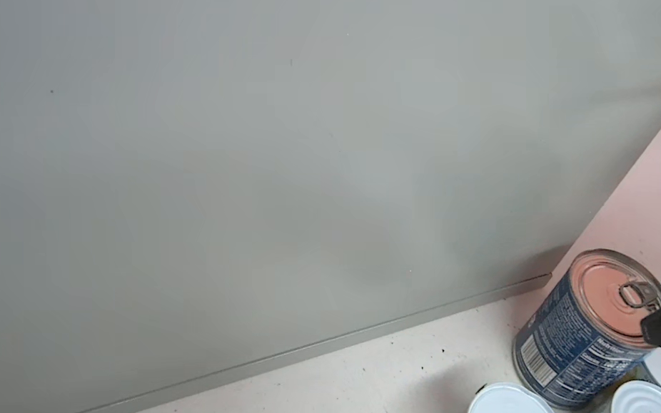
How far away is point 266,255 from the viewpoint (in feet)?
0.924

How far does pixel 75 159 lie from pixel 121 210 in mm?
31

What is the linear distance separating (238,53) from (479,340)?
0.337 metres

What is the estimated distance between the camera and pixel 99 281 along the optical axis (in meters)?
0.253

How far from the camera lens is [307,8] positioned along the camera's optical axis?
7.32 inches

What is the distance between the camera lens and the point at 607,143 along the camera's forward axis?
320 mm

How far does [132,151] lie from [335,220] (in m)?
0.115

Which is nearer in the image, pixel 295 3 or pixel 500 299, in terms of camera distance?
pixel 295 3

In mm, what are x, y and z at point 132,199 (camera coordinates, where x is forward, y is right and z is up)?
(223, -84, 2)

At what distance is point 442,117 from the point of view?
0.815ft

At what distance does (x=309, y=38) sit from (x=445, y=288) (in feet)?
0.864

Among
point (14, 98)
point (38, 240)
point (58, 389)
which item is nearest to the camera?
point (14, 98)

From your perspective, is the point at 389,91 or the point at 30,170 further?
the point at 389,91

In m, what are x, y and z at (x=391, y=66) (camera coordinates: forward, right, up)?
(0.216, 0.029, 0.057)

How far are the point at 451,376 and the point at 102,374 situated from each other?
0.868 feet

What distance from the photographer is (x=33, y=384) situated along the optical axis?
296 millimetres

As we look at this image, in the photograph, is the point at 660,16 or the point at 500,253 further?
the point at 500,253

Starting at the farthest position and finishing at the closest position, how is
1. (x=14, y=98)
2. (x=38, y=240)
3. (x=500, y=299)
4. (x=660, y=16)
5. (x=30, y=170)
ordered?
1. (x=500, y=299)
2. (x=660, y=16)
3. (x=38, y=240)
4. (x=30, y=170)
5. (x=14, y=98)

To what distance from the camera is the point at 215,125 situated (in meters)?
0.210

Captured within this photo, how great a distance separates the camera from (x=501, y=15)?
0.707 feet

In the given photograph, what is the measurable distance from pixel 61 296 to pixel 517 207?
28.8cm

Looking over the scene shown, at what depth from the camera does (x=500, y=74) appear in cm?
24.1

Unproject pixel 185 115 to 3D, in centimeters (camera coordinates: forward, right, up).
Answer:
(20.2, -5.5, 3.3)
